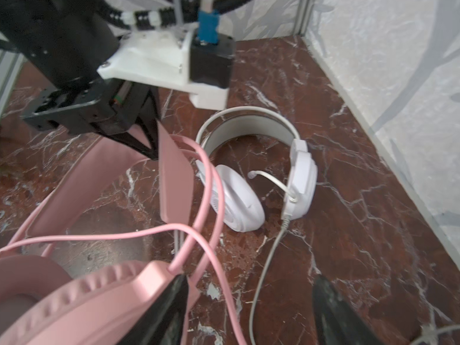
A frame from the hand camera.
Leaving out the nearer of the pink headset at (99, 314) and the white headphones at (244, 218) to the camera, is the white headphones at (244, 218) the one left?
yes
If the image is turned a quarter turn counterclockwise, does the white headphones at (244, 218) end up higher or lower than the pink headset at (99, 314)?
higher
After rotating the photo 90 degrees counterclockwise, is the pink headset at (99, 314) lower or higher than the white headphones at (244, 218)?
lower
